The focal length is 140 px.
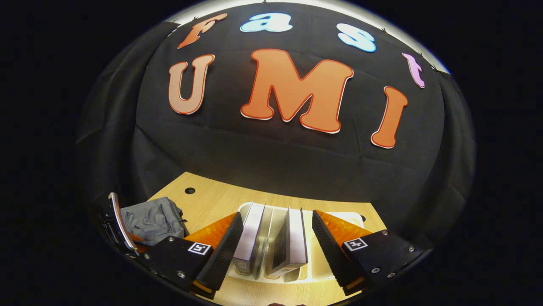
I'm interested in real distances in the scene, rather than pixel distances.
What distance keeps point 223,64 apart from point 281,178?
0.58m

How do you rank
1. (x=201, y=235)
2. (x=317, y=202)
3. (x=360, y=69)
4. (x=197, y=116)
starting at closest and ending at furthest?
(x=201, y=235), (x=360, y=69), (x=197, y=116), (x=317, y=202)

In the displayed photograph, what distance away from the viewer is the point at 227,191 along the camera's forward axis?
60.5 cm

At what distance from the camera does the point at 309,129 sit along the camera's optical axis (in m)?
0.44

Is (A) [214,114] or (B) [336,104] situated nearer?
(B) [336,104]

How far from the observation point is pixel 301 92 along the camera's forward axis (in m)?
0.38

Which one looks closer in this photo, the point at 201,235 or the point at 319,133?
the point at 201,235

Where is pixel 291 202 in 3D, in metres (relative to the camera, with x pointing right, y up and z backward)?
(0.086, -0.243, -0.583)

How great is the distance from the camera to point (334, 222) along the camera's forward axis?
4.32 inches

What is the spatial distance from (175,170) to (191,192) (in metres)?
0.27

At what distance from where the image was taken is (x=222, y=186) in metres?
0.64

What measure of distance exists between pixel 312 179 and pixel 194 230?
0.52m

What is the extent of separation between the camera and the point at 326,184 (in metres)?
0.56

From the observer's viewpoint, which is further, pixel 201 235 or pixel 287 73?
pixel 287 73

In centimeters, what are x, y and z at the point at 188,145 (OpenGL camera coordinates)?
(-41.1, 6.0, -56.3)

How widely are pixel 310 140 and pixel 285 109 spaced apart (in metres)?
0.15

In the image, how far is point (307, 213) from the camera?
0.31 m

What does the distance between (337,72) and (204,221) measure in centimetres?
76.0

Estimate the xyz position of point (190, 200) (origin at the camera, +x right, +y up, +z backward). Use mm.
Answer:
(-363, -223, -488)

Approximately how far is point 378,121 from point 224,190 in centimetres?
75.4

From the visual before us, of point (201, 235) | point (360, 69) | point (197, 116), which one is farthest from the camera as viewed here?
point (197, 116)

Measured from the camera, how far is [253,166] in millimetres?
565

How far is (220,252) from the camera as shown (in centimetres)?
6.9
